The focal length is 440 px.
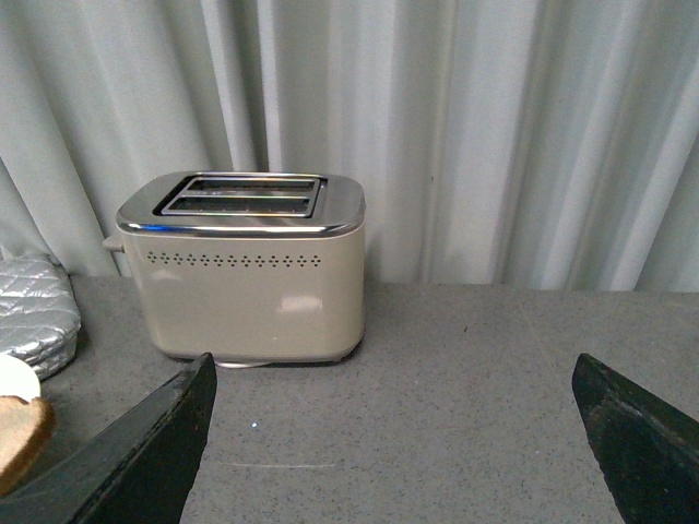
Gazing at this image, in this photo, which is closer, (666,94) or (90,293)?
(666,94)

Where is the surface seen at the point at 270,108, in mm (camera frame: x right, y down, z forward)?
(-101, -202, 551)

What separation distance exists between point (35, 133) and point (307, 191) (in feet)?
1.223

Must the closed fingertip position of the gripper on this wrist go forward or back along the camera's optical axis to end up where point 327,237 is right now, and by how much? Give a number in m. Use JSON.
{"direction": "forward", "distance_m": 0.305}

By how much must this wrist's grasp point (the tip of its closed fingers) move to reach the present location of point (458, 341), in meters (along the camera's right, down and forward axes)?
(0.125, 0.069, 0.436)

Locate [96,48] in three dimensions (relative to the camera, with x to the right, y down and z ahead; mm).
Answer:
(-301, -260, 510)

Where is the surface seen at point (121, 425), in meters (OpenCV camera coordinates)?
(-0.039, 0.027, 0.073)

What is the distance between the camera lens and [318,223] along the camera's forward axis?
1.337 feet

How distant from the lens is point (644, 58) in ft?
1.645

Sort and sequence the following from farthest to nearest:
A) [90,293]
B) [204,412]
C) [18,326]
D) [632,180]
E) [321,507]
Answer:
1. [90,293]
2. [632,180]
3. [18,326]
4. [321,507]
5. [204,412]

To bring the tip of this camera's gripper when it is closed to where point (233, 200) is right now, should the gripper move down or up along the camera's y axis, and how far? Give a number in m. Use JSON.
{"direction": "up", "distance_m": 0.093}

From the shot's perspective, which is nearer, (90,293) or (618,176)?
(618,176)

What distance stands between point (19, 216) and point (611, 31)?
799mm

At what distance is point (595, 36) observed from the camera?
49.3 cm

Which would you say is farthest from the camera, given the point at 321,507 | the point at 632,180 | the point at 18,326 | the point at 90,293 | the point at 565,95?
the point at 90,293

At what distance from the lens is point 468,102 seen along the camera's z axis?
0.552 meters

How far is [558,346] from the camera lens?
20.76 inches

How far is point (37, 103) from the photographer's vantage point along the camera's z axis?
539mm

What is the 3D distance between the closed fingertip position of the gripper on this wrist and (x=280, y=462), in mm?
336

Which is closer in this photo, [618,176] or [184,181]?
[184,181]

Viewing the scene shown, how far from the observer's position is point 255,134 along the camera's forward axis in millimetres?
588

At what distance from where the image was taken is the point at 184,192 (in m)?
0.467

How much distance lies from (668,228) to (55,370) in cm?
81.6

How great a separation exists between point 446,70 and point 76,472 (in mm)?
585

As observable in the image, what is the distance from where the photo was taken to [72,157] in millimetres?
596

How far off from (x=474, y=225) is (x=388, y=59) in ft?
0.832

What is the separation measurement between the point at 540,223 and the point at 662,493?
610 millimetres
